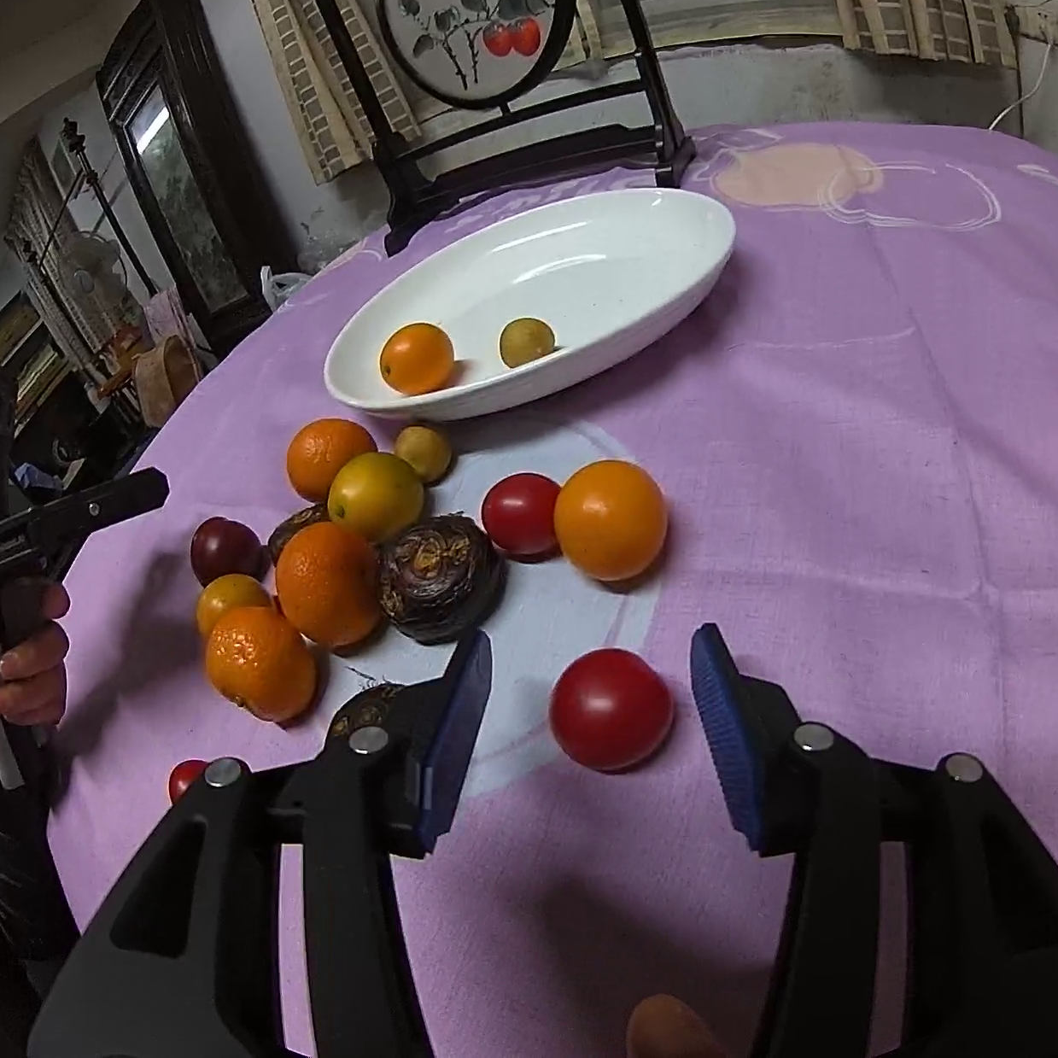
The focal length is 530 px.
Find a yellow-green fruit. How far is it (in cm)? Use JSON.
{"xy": [527, 341], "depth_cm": 24.0}
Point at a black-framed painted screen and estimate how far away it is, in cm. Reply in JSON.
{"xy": [499, 77], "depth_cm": 41.6}
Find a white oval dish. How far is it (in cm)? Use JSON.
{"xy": [602, 248], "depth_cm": 33.1}
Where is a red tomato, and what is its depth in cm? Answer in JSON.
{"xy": [612, 709], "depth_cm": 11.5}
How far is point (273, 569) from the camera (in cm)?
22.0
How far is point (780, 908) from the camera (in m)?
0.087
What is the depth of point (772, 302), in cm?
24.7
